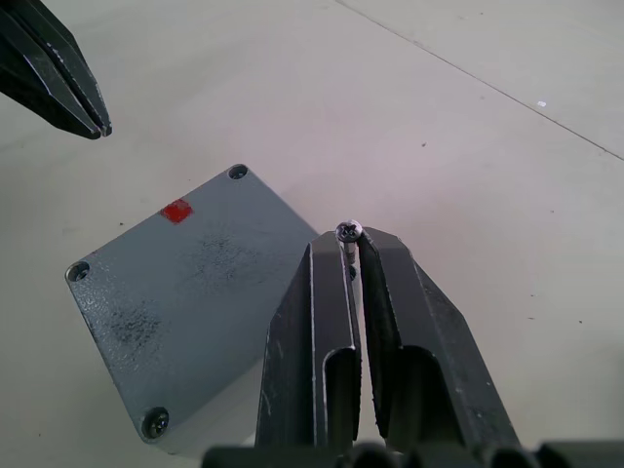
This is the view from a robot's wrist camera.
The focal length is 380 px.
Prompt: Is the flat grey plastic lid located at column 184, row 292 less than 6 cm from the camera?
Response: No

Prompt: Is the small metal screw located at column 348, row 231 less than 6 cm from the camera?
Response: No

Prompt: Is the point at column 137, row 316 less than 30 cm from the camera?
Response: Yes

